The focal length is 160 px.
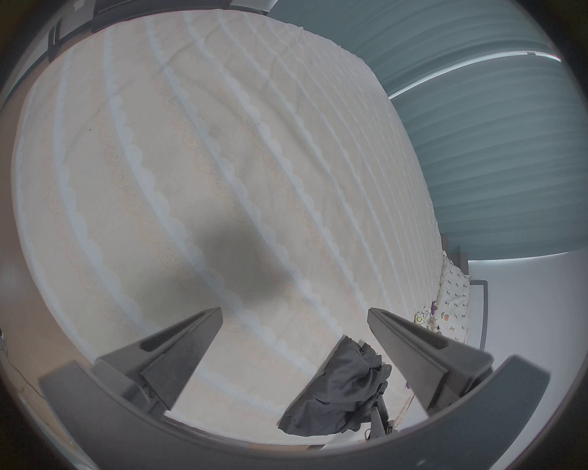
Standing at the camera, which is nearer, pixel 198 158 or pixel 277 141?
pixel 198 158

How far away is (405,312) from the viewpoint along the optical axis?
0.426 m

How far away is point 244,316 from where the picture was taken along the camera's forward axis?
0.494ft

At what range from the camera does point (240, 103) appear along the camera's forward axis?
0.164 meters

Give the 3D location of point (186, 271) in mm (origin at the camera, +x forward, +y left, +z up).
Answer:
(125, 96, -32)

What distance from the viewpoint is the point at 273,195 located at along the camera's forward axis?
184 millimetres

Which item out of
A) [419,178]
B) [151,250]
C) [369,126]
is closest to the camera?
[151,250]

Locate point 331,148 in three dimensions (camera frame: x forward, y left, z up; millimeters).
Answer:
(260, -69, 155)

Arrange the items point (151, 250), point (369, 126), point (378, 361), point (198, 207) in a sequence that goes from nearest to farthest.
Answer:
point (151, 250) < point (198, 207) < point (378, 361) < point (369, 126)

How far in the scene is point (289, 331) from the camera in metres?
0.179

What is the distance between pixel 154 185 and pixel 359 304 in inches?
13.47

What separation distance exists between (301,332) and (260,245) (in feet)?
0.418

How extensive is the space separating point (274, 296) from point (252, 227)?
0.265ft

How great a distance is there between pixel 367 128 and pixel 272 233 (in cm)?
42.9

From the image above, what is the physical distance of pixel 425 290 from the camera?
0.603m

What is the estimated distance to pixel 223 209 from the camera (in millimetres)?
149

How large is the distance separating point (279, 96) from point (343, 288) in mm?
325

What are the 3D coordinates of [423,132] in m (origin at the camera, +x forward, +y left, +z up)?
(0.897, -1.036, 0.823)

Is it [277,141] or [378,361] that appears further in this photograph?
[378,361]

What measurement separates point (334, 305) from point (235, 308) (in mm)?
152

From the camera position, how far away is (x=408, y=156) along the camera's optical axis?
25.19 inches

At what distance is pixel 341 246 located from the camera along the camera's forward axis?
0.248 meters

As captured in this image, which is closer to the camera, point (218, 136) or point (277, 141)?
point (218, 136)
